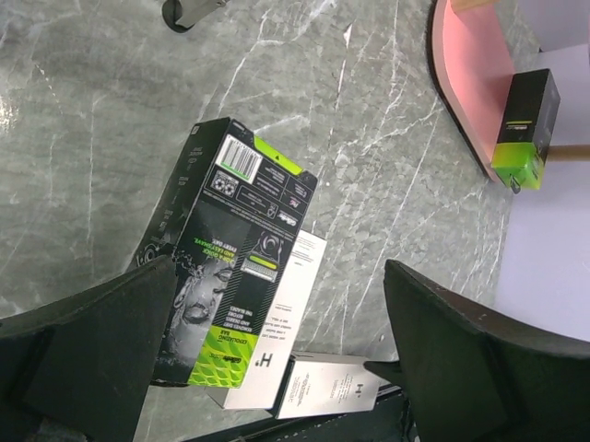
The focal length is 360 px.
3D distance between the spot at pixel column 232, row 373 and the spot at pixel column 456, row 56 (cm) = 49
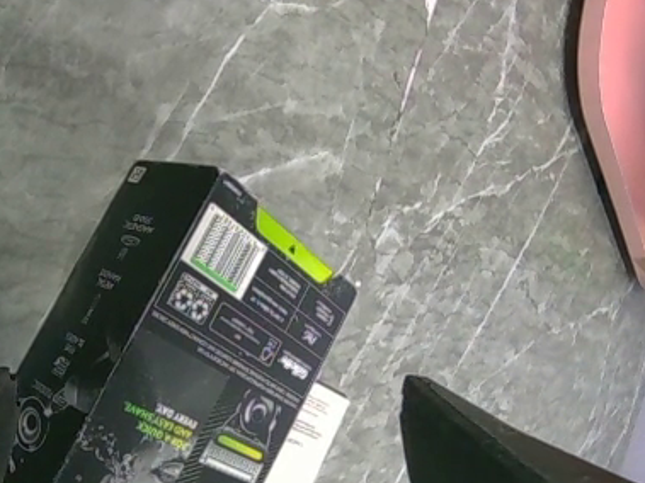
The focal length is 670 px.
3D distance between the spot at pixel column 228, row 427 and the spot at pixel column 368, row 196 (cm) = 17
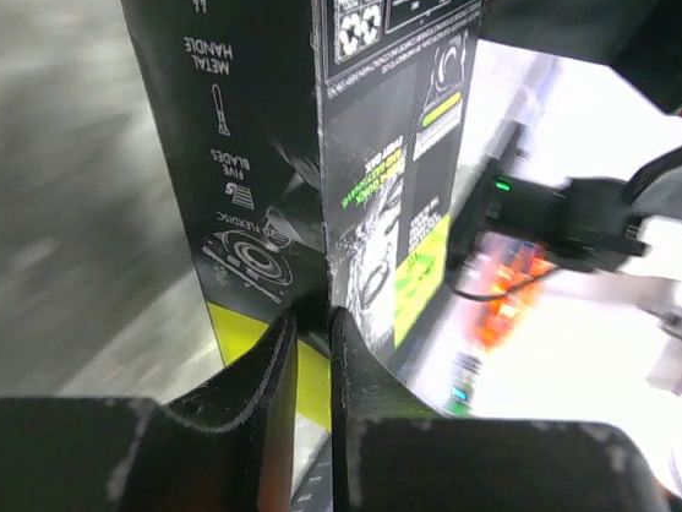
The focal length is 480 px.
3D distance between the spot at pixel column 285, row 248 and the spot at pixel column 451, row 180 (cm) = 9
